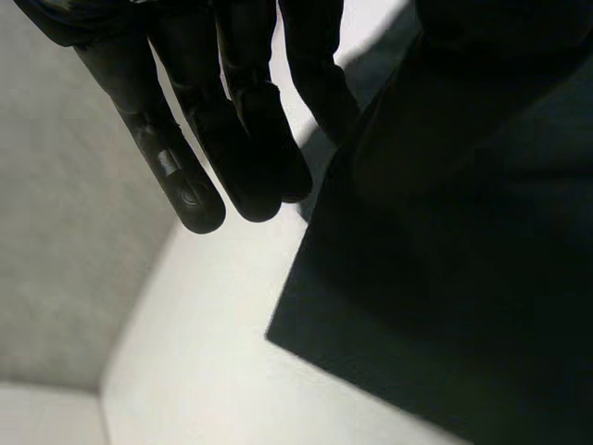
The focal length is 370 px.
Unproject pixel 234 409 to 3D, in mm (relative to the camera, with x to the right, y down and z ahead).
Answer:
(-74, 219, 431)

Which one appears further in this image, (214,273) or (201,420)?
(214,273)

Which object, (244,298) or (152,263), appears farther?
(152,263)

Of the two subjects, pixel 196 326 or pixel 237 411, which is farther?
pixel 196 326

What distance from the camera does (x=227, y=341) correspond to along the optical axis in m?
0.486

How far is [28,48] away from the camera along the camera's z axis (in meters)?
0.530

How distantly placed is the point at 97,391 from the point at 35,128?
0.452 m

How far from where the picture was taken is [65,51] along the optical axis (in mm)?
557

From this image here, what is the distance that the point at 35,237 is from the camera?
22.43 inches

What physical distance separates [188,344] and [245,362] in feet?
0.387

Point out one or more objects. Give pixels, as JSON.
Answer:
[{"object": "cloth", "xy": [445, 278]}]

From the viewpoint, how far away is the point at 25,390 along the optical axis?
0.576m

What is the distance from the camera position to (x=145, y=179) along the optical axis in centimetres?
64.9

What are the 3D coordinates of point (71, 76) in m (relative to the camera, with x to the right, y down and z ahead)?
(-0.353, -0.234, 0.564)

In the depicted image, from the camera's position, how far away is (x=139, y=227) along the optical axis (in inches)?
25.79

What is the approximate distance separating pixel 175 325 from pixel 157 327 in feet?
0.160

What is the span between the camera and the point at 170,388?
0.509 m

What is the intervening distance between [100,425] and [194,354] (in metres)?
0.211
